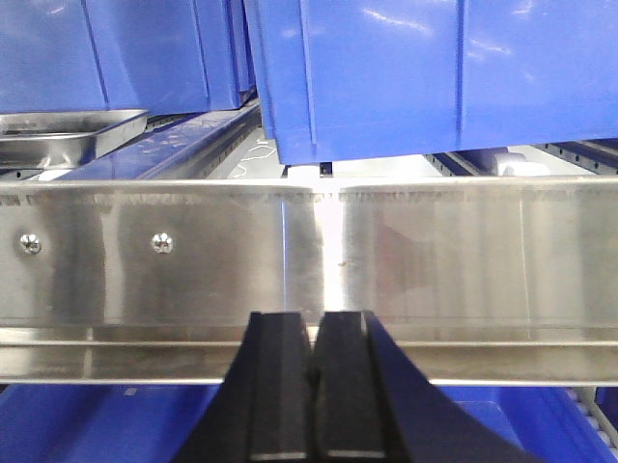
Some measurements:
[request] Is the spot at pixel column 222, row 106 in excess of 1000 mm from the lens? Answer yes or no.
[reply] no
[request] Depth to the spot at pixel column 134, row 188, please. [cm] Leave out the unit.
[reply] 18.2
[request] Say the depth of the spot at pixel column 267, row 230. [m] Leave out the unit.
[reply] 0.211
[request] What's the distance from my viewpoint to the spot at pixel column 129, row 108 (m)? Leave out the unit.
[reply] 0.498
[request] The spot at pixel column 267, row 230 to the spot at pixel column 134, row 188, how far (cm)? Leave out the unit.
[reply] 5.8
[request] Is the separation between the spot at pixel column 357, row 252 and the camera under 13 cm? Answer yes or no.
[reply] no
